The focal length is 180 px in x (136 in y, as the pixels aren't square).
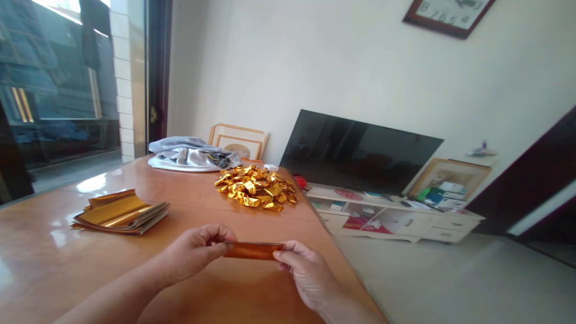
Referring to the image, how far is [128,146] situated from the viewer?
128.5 centimetres

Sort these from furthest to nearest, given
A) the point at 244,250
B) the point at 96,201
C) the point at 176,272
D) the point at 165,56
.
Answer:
the point at 165,56 > the point at 96,201 > the point at 244,250 > the point at 176,272

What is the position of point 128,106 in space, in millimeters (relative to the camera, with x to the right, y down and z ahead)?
(-1085, -504, 1167)

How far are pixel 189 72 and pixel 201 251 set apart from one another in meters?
1.765

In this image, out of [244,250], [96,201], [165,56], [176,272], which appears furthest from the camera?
[165,56]

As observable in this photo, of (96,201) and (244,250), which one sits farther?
(96,201)

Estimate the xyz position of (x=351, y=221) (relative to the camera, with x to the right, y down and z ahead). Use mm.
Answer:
(634, 812, 1881)

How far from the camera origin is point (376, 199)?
1.810 meters

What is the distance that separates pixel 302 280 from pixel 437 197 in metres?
2.431

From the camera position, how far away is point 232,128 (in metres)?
1.589

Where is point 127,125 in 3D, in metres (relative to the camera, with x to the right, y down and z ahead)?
(-1.171, -0.352, 1.226)

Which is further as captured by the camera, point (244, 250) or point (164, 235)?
point (164, 235)

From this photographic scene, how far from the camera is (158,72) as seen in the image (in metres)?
1.123

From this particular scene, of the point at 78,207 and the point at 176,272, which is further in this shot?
the point at 78,207

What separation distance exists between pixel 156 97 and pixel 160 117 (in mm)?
165

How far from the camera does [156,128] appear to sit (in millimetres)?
1244

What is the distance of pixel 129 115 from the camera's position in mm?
1189

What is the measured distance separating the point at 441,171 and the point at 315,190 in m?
1.462

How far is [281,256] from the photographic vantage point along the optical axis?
0.926ft

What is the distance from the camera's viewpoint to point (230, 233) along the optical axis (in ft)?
0.924

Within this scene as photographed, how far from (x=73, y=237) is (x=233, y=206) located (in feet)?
1.317

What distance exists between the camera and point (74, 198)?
40.4 cm

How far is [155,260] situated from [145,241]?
7.50 inches
